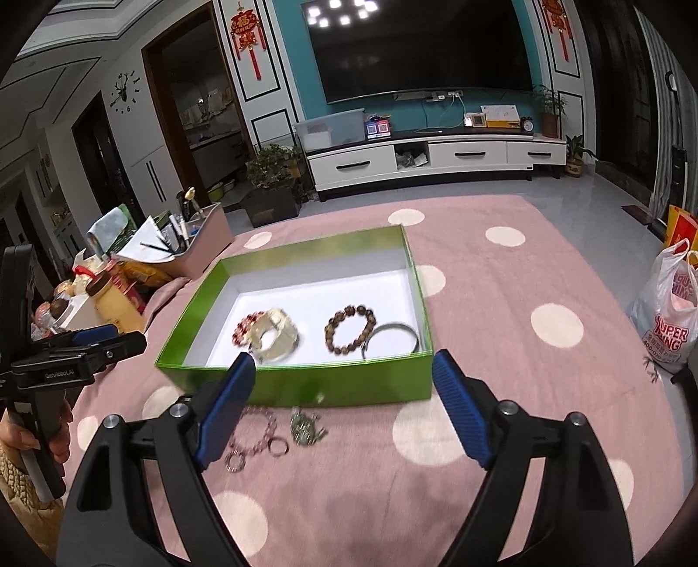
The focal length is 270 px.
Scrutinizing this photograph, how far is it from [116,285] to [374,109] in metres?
2.007

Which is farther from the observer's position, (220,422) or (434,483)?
(434,483)

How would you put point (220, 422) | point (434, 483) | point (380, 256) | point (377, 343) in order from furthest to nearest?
point (380, 256) > point (377, 343) > point (434, 483) > point (220, 422)

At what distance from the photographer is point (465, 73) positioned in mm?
1385

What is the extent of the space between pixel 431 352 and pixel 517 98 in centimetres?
238.4

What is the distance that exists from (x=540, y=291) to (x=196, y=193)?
297.5 cm

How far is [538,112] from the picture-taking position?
56.78 inches

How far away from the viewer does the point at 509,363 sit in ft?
0.734

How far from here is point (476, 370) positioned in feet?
0.755

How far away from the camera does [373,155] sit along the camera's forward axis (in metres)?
1.680

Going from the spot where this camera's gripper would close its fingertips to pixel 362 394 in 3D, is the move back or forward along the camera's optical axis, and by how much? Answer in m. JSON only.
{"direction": "forward", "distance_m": 0.086}

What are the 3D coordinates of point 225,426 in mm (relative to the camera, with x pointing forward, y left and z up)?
(76, 41, -49)

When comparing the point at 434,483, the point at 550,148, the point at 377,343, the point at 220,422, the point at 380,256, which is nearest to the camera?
the point at 220,422

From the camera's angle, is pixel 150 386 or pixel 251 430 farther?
pixel 150 386

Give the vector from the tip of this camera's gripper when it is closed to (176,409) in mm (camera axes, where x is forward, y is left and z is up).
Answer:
(-63, 55, -4)

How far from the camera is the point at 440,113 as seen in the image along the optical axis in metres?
1.679

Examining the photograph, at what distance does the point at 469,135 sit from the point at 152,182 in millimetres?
3032

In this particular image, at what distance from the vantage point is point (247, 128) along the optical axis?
1.872 metres

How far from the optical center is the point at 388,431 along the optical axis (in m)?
0.207

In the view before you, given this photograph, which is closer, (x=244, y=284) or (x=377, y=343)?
(x=377, y=343)

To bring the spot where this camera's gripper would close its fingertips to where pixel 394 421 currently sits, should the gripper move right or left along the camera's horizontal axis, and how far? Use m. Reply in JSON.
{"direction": "right", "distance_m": 0.042}

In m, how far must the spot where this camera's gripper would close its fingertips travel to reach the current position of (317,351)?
0.176

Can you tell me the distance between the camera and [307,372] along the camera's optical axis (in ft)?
0.644

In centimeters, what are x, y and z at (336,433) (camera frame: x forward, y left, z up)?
(21.5, 0.8, -13.5)

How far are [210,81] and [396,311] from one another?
14.854 ft

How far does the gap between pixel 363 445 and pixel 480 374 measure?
12.8cm

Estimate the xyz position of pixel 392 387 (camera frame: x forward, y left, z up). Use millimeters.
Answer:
(206, -39, -85)
